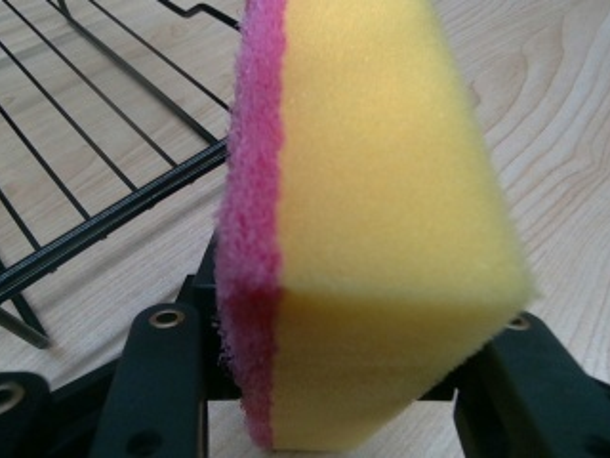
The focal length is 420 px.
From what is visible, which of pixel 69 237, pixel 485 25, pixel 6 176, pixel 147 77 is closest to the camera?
pixel 69 237

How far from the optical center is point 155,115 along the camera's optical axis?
211 millimetres

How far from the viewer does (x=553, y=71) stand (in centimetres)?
25.4

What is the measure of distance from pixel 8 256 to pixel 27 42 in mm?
156

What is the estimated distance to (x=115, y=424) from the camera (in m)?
0.049

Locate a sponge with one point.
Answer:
(382, 208)

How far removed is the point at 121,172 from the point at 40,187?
36mm

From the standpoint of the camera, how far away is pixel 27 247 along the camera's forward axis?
162mm

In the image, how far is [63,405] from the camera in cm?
6.1

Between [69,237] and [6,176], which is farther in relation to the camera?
[6,176]

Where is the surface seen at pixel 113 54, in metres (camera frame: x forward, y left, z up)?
(0.235, 0.113, 0.103)

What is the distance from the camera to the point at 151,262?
0.163m

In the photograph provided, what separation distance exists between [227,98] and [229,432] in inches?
6.51

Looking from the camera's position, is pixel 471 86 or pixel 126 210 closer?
pixel 126 210

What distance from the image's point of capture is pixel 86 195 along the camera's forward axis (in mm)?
179

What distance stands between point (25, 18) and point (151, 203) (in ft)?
0.714

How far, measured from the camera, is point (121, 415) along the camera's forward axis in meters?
0.051

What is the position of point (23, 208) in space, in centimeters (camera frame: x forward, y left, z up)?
(17.2, 12.4, 0.9)
